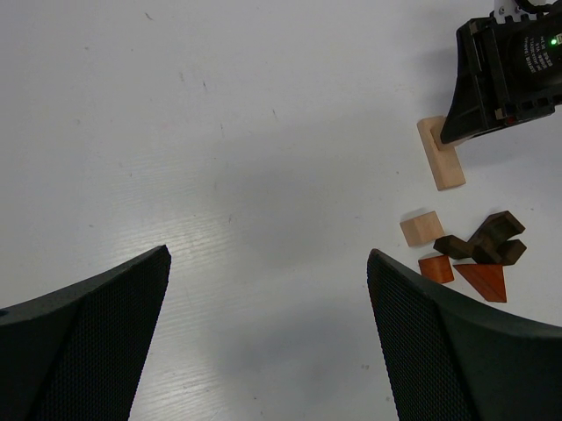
If the gripper must avoid moving toward the tan bar, should it shift left or right in the camera image?
Answer:
left
If this image were a map with north pointing up, which of the tan cube @ column 421, row 228 or the tan bar would lie further north?
Answer:
the tan bar
What sign is the tan bar's horizontal offset from centre if leftward counts as positive, positive or negative?
Answer:
negative
Which gripper side, left or right, should face the tan cube @ column 421, row 228 for a sideways push, as the camera sees it?
Answer:
right
